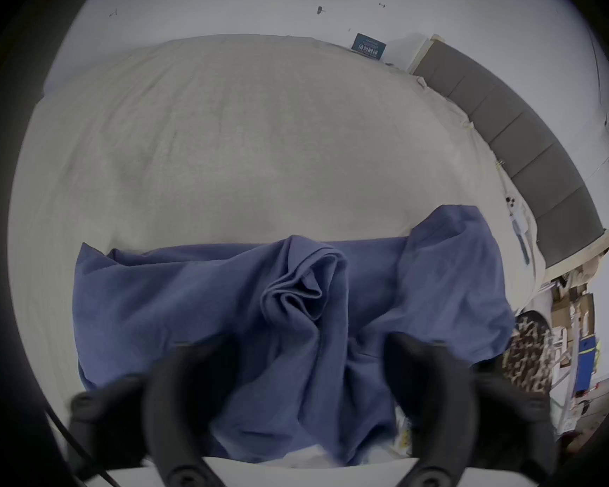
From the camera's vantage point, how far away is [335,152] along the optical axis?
0.736 feet

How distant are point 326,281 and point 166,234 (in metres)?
0.13

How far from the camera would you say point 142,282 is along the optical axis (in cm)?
11.7

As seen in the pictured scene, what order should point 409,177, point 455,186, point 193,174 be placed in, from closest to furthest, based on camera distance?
point 193,174, point 409,177, point 455,186

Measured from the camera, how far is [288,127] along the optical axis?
0.722 ft

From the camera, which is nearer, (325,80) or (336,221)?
(336,221)

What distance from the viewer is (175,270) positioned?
0.417ft

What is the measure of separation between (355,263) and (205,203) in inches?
5.45

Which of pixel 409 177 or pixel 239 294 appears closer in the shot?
pixel 239 294

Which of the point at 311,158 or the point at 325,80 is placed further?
the point at 325,80

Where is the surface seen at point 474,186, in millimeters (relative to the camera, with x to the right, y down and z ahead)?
(374, -127, 322)

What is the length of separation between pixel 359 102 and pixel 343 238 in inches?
11.52

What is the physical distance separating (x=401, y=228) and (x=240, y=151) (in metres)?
0.19

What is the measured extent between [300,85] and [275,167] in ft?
0.73

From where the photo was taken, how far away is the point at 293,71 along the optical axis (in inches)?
11.91

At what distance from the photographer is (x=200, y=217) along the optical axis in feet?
0.50

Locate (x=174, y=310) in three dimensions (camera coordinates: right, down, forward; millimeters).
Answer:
(-89, 45, 113)

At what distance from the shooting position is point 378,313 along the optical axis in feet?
0.52

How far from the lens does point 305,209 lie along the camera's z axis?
0.599 ft

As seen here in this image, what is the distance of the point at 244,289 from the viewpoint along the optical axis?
5.12 inches

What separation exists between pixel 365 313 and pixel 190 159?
0.718 ft

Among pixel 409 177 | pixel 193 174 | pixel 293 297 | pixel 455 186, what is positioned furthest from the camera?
pixel 455 186

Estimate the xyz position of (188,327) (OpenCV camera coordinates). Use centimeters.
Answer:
(-8.0, 5.7, 11.4)
